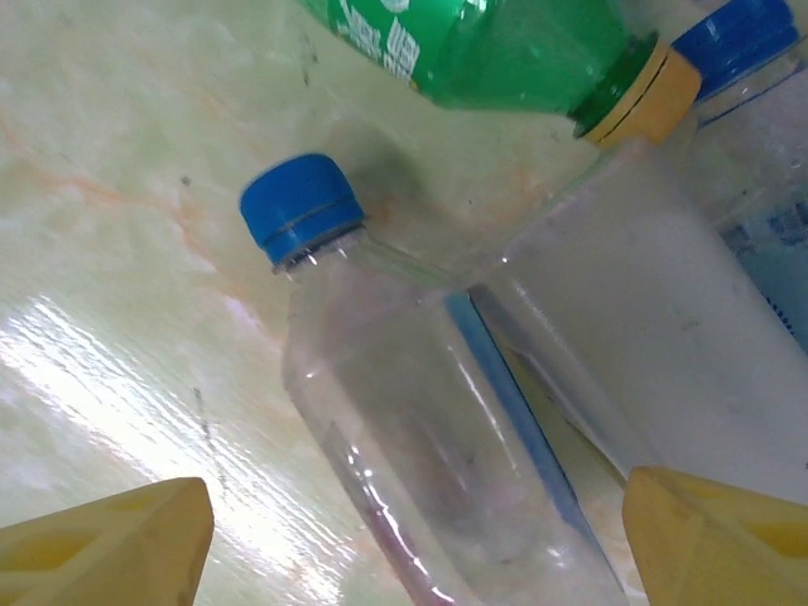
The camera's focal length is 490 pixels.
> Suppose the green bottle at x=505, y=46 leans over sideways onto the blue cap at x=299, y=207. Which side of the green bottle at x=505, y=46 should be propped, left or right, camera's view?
left
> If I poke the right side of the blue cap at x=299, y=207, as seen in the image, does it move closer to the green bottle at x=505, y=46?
no
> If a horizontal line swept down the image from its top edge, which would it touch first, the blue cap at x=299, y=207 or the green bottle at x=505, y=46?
the green bottle
